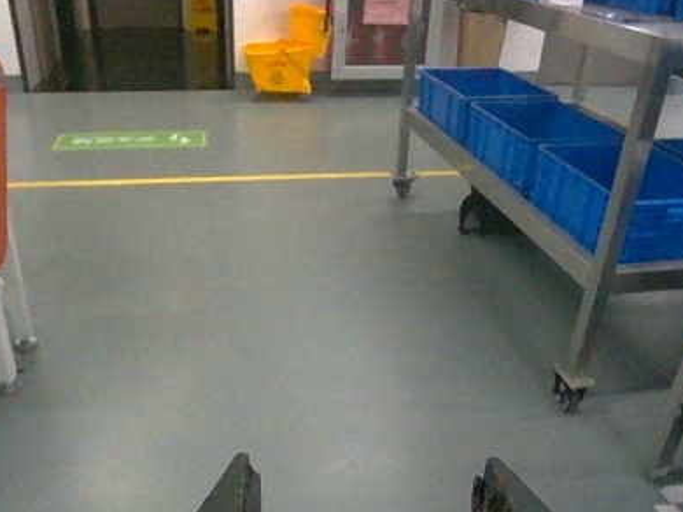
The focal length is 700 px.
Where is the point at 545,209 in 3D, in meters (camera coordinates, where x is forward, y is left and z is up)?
(1.954, -0.551, 0.121)

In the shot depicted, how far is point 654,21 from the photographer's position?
1.68 m

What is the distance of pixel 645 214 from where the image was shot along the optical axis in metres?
1.63

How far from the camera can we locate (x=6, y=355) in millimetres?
1704

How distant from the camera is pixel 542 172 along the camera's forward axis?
76.95 inches

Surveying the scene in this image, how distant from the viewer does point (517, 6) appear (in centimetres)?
199.6

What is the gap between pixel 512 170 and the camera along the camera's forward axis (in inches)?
83.69

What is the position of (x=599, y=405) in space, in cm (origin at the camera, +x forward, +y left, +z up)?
(183.6, -67.3, -39.5)

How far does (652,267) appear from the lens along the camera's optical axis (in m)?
1.67

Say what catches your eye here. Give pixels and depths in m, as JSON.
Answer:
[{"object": "shelf", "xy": [624, 190], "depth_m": 1.541}]

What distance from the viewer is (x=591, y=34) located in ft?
5.42
